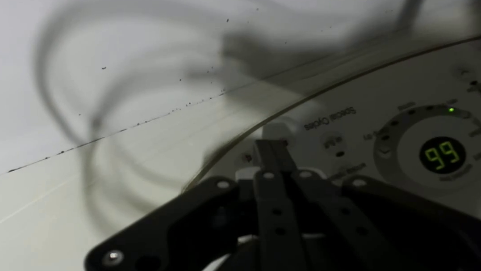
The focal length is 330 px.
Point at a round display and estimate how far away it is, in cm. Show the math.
Pixel: (442, 151)
Opposite edges: (419, 155), (465, 155)
Apparent size = 465 - 419 = 46 px
Actual size ≈ 3.2 cm
Depth = focal length × actual size / apparent size = 330 × 3.2 / 46 = 23.0 cm
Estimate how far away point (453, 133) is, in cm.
23.5
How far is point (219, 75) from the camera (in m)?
0.240
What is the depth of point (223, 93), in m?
0.250
